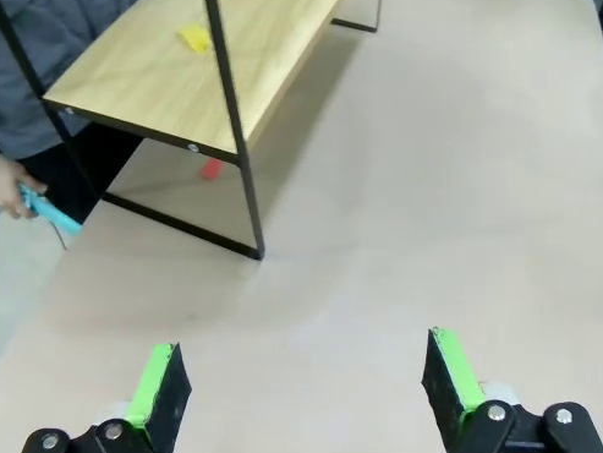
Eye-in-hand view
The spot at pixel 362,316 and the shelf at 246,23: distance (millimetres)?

287 mm

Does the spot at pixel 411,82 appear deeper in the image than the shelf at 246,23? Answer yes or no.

yes

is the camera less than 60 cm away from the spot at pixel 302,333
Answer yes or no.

yes

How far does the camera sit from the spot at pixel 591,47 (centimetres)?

62.0 cm

